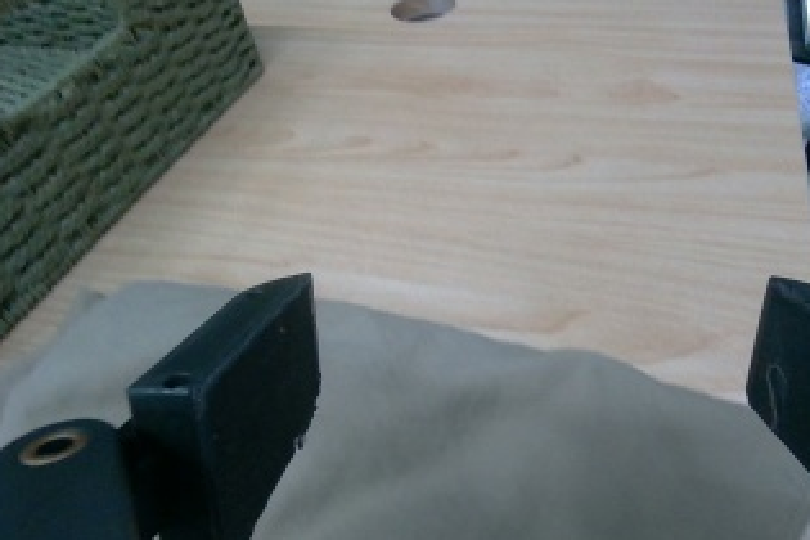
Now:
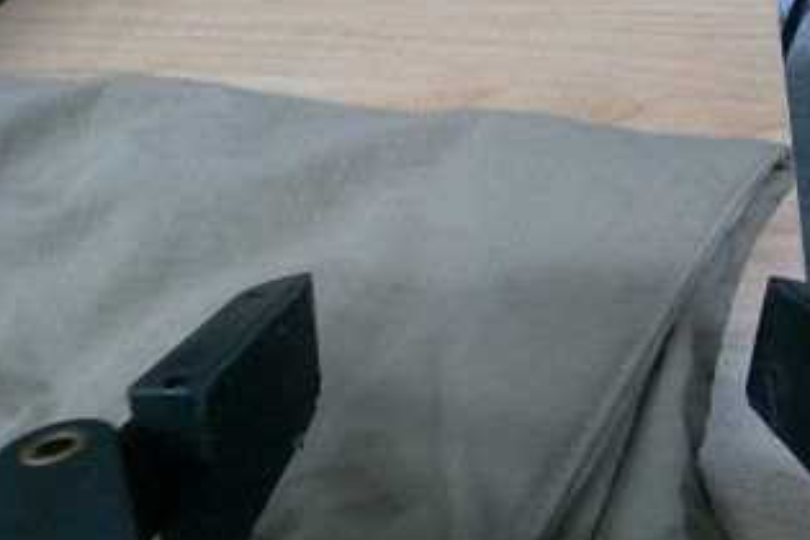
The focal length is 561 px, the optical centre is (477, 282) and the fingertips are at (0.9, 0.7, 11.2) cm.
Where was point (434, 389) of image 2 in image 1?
out of view
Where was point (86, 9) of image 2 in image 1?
[226, 194]
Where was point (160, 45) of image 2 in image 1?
[292, 237]
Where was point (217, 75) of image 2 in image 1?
[343, 274]
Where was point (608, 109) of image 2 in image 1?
[679, 339]
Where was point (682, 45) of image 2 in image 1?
[739, 278]
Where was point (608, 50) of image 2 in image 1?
[676, 278]
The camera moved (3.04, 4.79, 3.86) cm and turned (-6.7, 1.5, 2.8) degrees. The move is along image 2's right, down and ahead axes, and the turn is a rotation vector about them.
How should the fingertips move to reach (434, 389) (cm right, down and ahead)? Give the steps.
Match in image 1: out of view, so can't triangulate
Depth by eye ≈ 11.5 cm
Right of the camera = (x - centre x) * depth / focal length = (434 - 477) * 11.5 / 561 = -0.9 cm
Down from the camera = (y - centre y) * depth / focal length = (389 - 282) * 11.5 / 561 = 2.2 cm
Offset = (right, down, depth) - fingertips = (-0.9, 2.2, 11.5) - (0.9, 0.7, 11.2) = (-1.8, 1.5, 0.3) cm
If I closed now, would that point be between the fingertips? maybe
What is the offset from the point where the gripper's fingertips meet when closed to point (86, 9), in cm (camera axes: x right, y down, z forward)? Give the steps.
Match in image 1: (226, 194)
Lens distortion: small
Without the rotation = (226, 194) rotated by (6.7, -1.5, -2.8) degrees = (196, 137)
Parallax in y = 137 - 9 = 128 px
Pixels from centre = 137 - 282 = -145 px
Depth = (focal length * move down - pixels from centre * move ahead) / parallax = (561 * 4.79 - (-145) * 3.86) / 128 = (2687.19 - (-559.7)) / 128 = 3246.89 / 128 = 25.4 cm
Right of the camera ≈ -17.9 cm
Down from the camera ≈ -12.5 cm
Offset = (right, down, depth) - fingertips = (-17.9, -12.5, 25.4) - (0.9, 0.7, 11.2) = (-18.8, -13.2, 14.2) cm
If I closed now, would that point be between the fingertips? no
